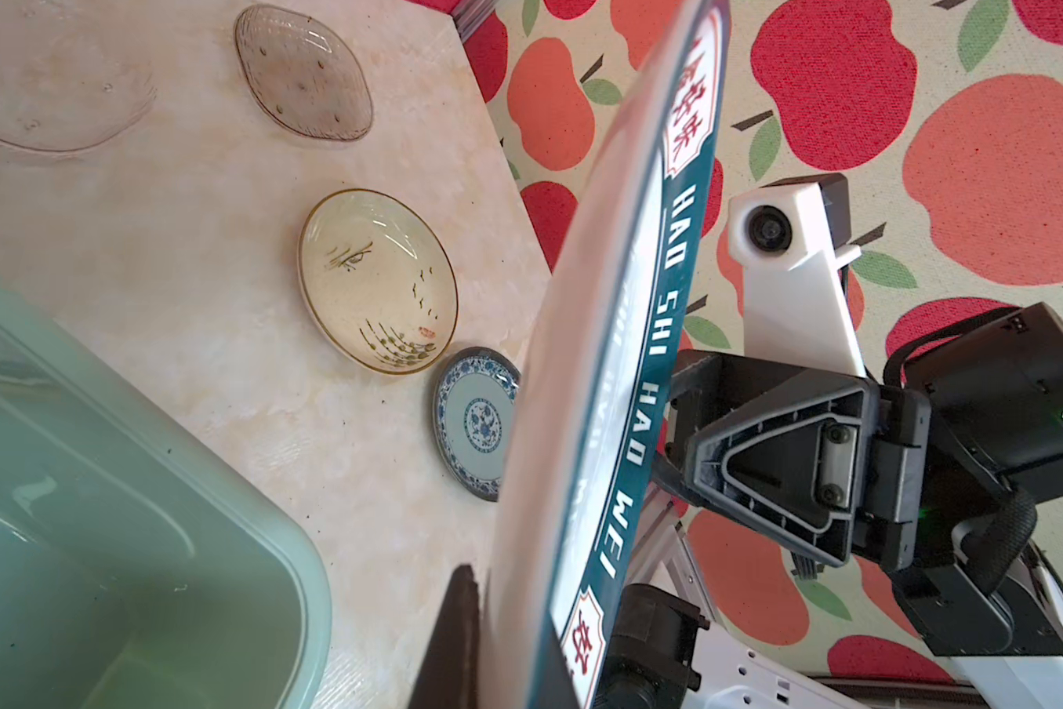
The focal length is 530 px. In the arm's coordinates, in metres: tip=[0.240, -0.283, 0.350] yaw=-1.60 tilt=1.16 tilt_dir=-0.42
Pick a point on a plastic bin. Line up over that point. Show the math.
Plastic bin: at (86, 607)
Spot straight below the gripper: (100, 625)
Gap right in the picture ≈ -0.009 m
Gap up in the picture ≈ 0.009 m
Picture right, in the arm's axes = (cos(yaw), sin(yaw)) = (cos(-1.60), sin(-1.60)) = (-0.029, -1.000)
Picture up, in the arm's axes = (-sin(yaw), cos(yaw)) = (1.000, -0.029)
Move = gap right * picture right + gap up * picture up = -0.009 * (-0.029, -1.000) + 0.009 * (1.000, -0.029) = (0.009, 0.009) m
Goal = tip + move = (0.240, -0.283) + (0.009, 0.009) = (0.249, -0.274) m
Distance to move = sqrt(0.009^2 + 0.009^2) = 0.013 m
Lined up before moving (within 0.02 m)? 0.013 < 0.02, so yes
